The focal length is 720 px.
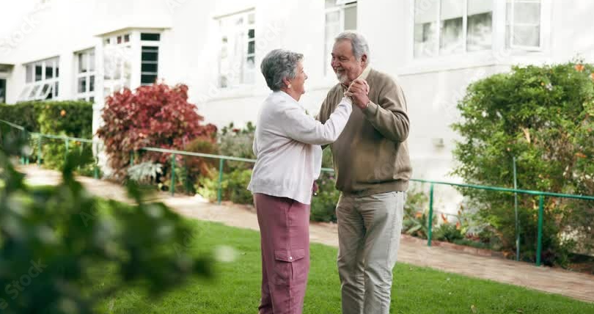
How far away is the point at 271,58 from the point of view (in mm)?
4459

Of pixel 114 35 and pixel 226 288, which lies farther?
pixel 114 35

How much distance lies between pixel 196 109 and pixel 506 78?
8658mm

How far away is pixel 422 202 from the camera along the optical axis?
10.9 meters

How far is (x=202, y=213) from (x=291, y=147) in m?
7.69

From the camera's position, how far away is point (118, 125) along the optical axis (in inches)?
601

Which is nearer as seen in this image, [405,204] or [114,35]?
[405,204]

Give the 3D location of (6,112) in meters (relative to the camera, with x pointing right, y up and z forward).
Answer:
(-8.72, 1.33, 21.44)

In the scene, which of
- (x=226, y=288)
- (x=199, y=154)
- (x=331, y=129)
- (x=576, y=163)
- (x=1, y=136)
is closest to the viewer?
(x=1, y=136)

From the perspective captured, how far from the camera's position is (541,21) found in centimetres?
1068

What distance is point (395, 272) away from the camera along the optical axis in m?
7.42

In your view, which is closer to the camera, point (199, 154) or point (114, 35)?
point (199, 154)

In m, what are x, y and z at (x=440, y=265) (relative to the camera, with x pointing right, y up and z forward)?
(1.63, -1.24, 8.21)

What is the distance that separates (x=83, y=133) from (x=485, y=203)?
42.8 feet

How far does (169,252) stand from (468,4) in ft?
36.2

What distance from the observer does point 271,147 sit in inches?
174

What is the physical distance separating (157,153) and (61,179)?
44.9 ft

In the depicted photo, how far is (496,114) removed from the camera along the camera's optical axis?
939 centimetres

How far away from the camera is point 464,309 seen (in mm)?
5895

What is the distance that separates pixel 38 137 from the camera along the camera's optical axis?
1751 centimetres

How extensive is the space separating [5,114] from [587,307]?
19.1 metres

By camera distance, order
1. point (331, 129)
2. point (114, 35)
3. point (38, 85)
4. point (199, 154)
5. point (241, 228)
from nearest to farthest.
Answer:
point (331, 129)
point (241, 228)
point (199, 154)
point (114, 35)
point (38, 85)

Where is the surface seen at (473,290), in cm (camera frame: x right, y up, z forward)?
(161, -122, 660)
